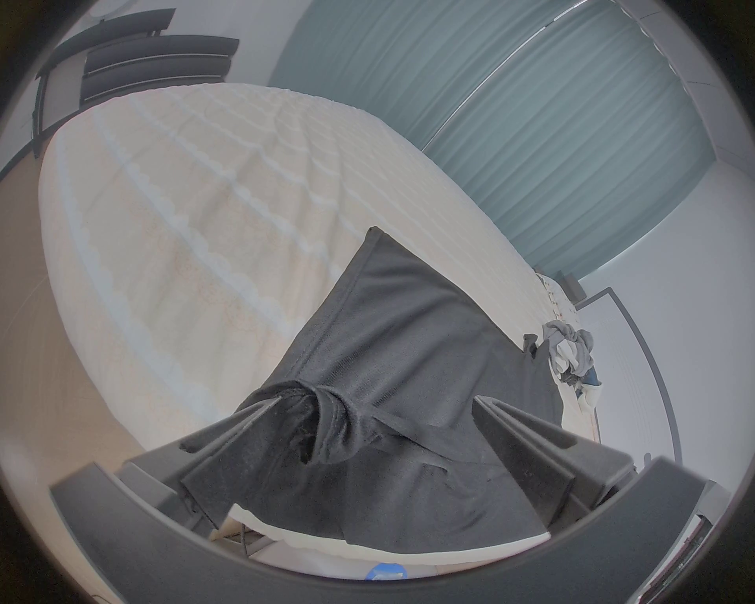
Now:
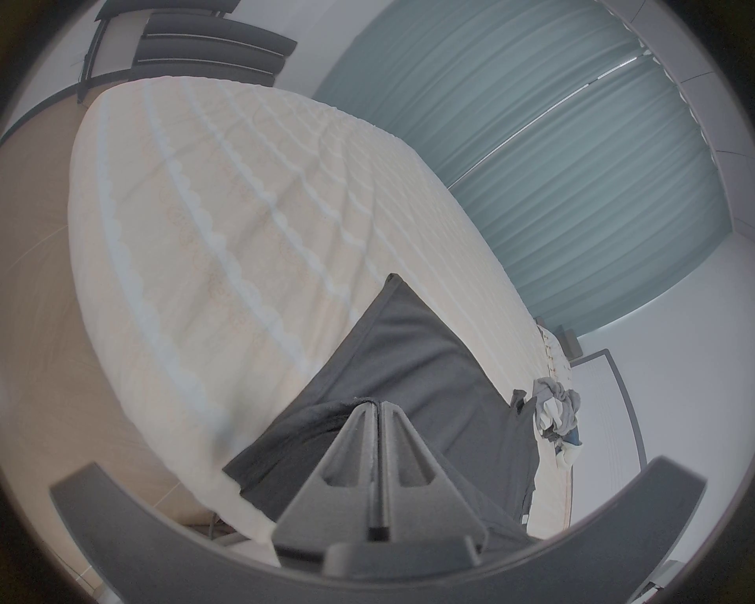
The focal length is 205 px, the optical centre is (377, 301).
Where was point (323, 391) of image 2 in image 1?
[310, 350]
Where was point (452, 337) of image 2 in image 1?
[449, 285]
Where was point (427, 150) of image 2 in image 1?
[393, 118]
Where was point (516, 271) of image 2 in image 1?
[505, 224]
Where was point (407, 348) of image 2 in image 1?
[400, 299]
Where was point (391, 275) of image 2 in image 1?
[370, 229]
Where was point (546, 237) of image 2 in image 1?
[529, 184]
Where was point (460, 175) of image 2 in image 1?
[431, 137]
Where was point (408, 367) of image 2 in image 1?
[405, 317]
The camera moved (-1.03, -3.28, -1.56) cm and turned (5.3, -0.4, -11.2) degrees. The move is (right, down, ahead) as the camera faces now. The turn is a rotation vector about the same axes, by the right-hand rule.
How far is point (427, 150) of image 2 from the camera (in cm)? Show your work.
Same point in image 1: (393, 118)
Lens distortion: too large to triangulate
Estimated depth ≈ 135.5 cm
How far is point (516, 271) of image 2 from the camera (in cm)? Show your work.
Same point in image 1: (505, 224)
Lens distortion: too large to triangulate
Estimated depth ≈ 146.3 cm
